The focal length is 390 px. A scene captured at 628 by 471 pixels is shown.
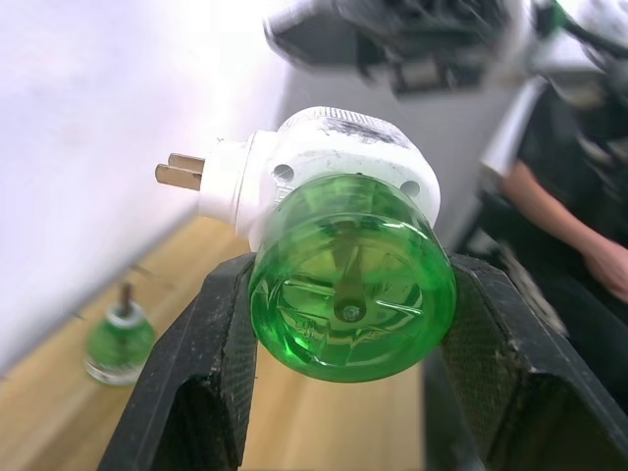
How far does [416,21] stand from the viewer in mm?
139

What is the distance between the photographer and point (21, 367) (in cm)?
24.5

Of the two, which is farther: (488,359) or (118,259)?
(118,259)

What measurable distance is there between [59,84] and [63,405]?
0.622 feet

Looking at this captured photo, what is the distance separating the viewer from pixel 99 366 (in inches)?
9.86

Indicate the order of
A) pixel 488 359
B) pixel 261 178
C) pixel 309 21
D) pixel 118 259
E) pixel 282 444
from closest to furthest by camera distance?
pixel 488 359
pixel 261 178
pixel 309 21
pixel 282 444
pixel 118 259

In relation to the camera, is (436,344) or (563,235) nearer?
(436,344)

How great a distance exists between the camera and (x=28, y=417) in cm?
22.2

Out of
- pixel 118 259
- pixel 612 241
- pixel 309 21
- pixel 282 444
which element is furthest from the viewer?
pixel 612 241

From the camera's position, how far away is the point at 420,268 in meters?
0.075

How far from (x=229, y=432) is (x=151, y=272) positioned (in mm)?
322

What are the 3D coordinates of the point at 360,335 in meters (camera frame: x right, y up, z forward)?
(0.010, -0.022, 0.084)

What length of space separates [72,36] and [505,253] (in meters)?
0.982

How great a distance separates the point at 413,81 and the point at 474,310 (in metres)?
0.133

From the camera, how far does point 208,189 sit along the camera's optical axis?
103 millimetres

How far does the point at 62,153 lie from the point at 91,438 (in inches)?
6.74

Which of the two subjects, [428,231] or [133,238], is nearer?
[428,231]

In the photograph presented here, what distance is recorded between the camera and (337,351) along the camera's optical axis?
3.35 inches

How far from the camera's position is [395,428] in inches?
11.69

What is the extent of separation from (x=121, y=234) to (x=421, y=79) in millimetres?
277

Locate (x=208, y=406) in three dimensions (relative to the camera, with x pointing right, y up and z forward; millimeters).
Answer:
(-16, -27, 59)

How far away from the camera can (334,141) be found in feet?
0.321

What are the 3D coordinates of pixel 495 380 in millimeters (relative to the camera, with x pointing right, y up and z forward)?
(30, -25, 64)
